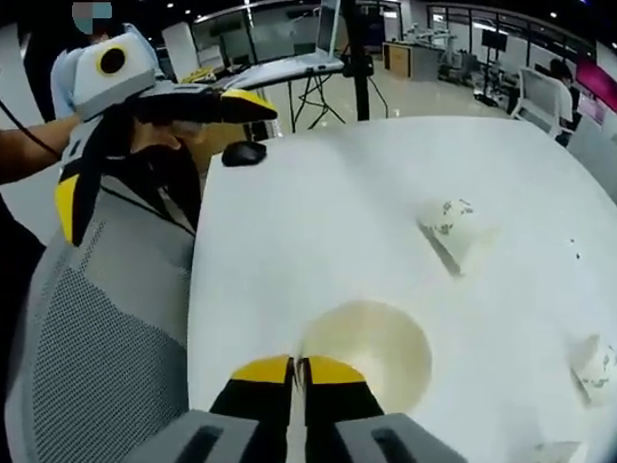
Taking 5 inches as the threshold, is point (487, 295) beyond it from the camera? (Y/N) Y.
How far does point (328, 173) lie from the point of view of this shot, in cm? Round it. Roughly 40 centimetres.
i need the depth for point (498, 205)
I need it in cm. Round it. Roughly 30 centimetres.
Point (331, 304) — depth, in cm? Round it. Roughly 24 centimetres.
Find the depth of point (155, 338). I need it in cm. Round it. Roughly 20 centimetres.
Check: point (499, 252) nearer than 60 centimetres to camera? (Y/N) Y.
